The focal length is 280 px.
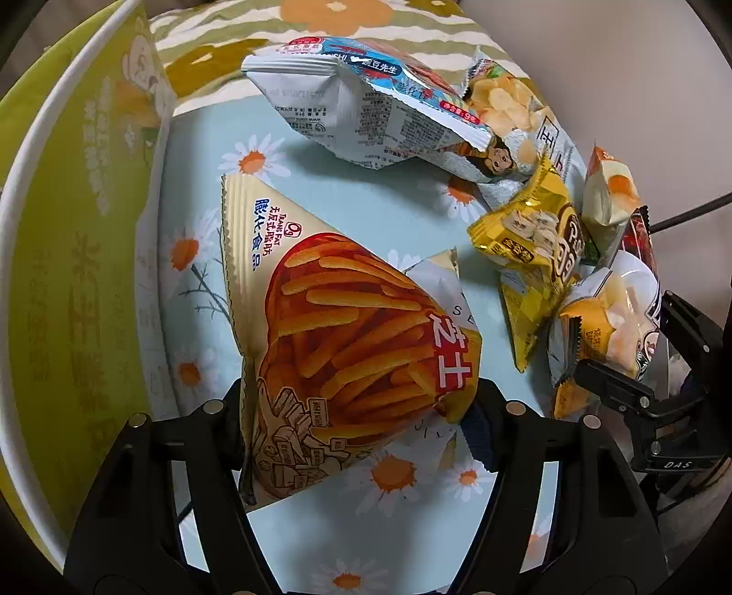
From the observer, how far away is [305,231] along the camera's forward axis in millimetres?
86

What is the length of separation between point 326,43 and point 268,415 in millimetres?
158

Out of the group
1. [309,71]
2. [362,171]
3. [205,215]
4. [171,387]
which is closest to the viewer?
[309,71]

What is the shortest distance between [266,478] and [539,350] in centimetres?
19.2

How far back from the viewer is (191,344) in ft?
0.464

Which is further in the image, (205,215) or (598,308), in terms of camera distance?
(205,215)

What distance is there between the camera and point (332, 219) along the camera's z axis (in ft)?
0.566

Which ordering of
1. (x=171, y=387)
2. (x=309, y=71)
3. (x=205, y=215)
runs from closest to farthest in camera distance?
1. (x=309, y=71)
2. (x=171, y=387)
3. (x=205, y=215)

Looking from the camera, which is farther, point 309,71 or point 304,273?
point 309,71

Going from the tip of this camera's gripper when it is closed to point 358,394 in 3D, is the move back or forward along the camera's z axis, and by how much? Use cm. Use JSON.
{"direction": "back", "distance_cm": 6.2}

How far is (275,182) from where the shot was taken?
6.79 inches

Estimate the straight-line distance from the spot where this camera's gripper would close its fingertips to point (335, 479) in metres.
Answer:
0.084

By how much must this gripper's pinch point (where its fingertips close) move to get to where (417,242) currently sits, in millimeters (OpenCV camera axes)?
(33, -60, 47)

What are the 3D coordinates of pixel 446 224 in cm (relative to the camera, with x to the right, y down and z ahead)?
(5.5, -3.9, 18.5)

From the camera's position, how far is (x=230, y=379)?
14.1cm

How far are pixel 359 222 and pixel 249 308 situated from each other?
0.108 meters

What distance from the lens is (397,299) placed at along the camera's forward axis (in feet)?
0.259

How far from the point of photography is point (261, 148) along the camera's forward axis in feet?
0.583

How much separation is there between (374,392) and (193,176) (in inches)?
7.43

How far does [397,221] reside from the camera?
17.9 cm

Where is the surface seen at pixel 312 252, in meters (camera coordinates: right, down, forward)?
(-0.016, -0.009, 0.083)

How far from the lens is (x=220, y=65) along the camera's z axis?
1.261 ft

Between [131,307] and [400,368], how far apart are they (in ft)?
0.441

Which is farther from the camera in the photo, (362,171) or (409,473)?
(362,171)

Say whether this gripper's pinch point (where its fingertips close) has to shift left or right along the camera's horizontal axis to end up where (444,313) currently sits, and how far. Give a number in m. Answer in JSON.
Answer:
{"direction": "right", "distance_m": 0.024}

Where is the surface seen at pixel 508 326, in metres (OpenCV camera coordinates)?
(0.099, 0.030, 0.175)

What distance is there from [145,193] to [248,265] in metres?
0.124
